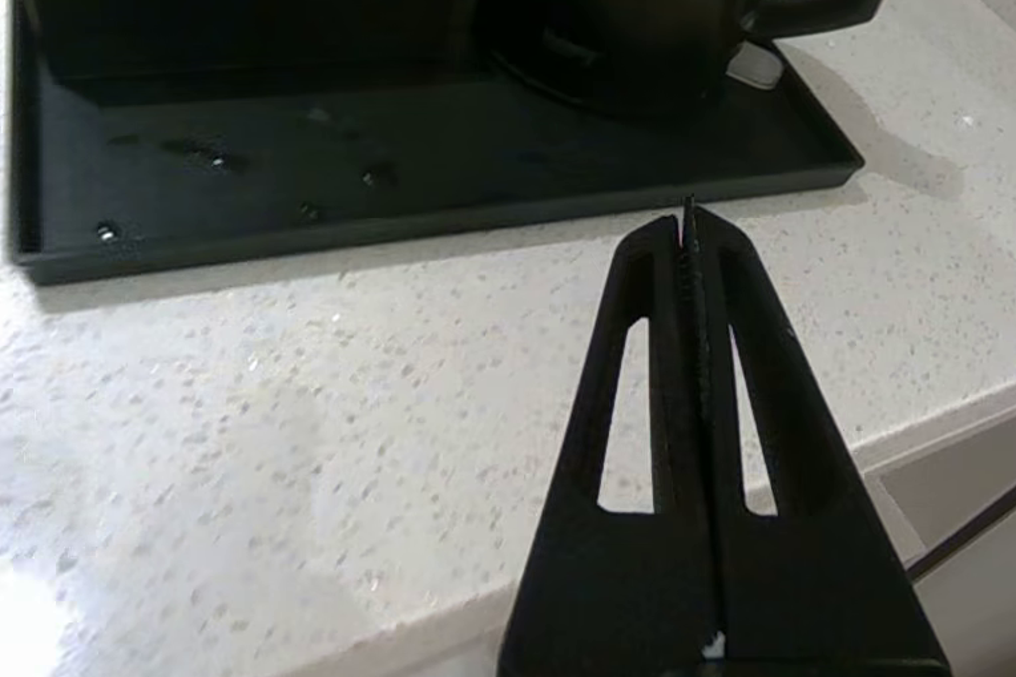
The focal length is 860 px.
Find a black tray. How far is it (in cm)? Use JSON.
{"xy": [228, 166], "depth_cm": 32.6}
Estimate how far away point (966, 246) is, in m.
0.42
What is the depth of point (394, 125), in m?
0.36
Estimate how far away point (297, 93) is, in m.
0.36
